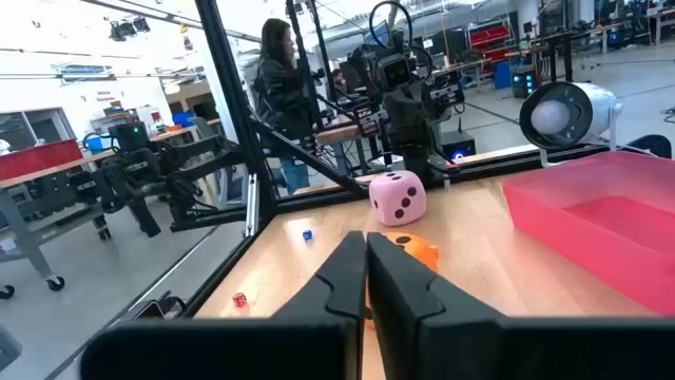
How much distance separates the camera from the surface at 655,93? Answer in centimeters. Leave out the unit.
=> 362.5
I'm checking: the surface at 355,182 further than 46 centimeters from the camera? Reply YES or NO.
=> YES
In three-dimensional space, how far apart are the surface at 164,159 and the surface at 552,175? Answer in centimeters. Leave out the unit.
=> 79.8
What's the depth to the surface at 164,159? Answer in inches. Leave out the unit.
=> 32.2
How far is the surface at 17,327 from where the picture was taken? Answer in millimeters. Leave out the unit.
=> 2526
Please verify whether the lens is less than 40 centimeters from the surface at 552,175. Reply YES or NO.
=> NO
